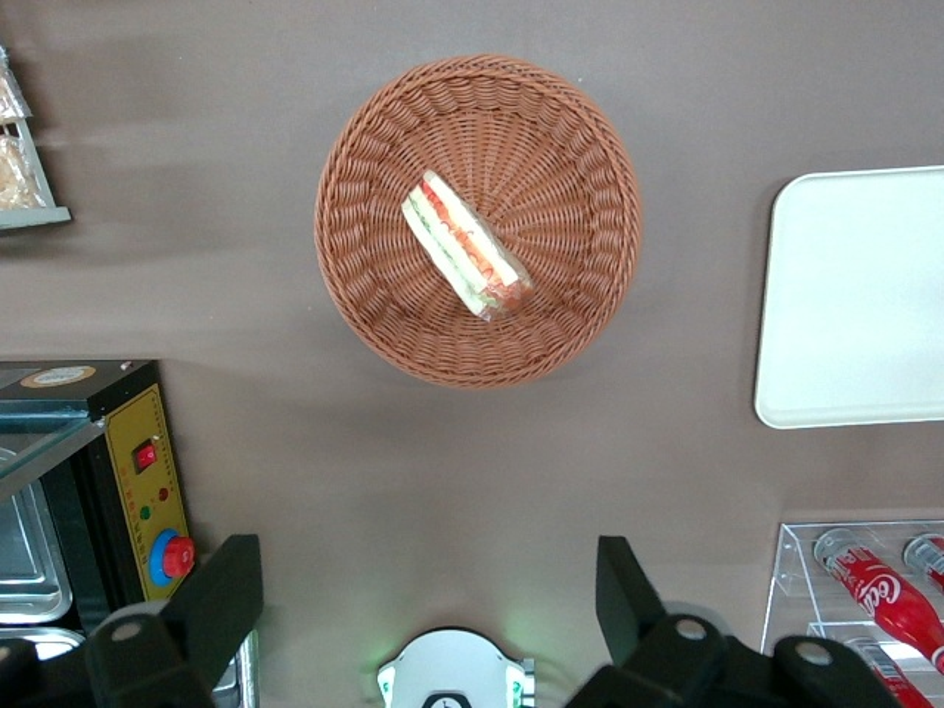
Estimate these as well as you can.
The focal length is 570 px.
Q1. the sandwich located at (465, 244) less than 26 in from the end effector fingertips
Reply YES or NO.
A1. YES.

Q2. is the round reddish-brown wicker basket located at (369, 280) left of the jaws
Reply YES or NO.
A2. YES.

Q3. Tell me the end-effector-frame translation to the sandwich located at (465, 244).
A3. Right: 0.5 cm, up: 9.6 cm, forward: 33.6 cm.

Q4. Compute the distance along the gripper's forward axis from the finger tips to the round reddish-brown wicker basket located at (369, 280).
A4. 41.9 cm.

